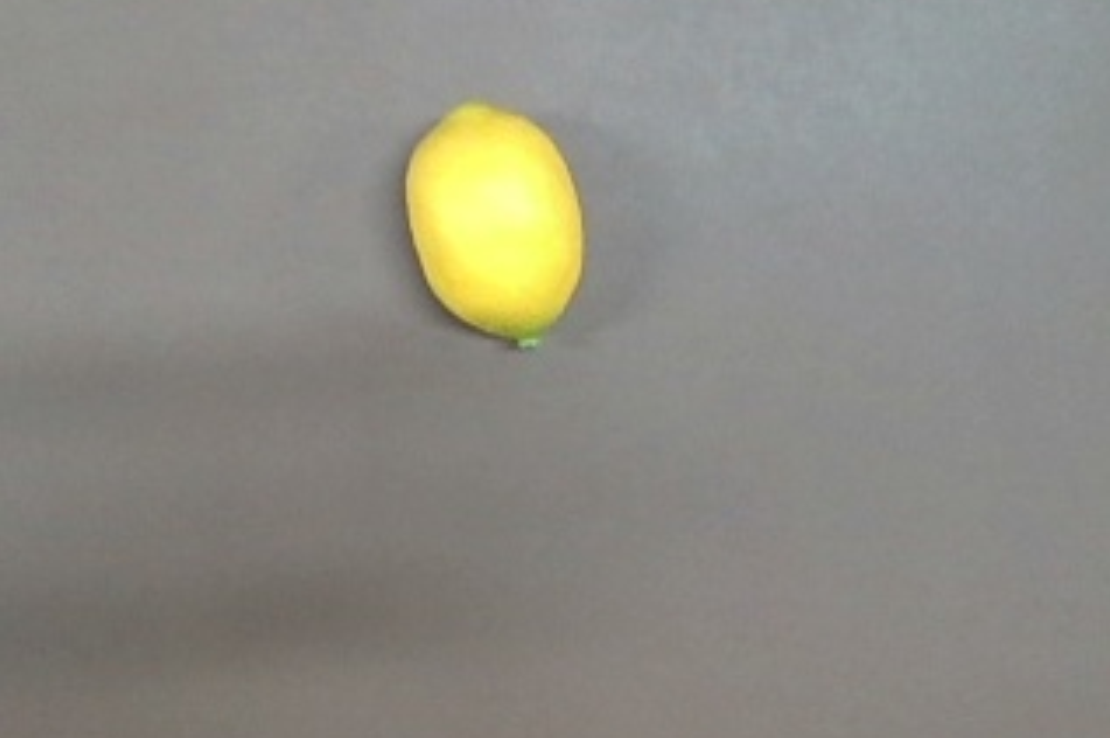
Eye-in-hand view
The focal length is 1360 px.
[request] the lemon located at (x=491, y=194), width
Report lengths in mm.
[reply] 62 millimeters.
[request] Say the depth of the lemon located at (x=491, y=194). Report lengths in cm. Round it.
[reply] 48 centimeters.
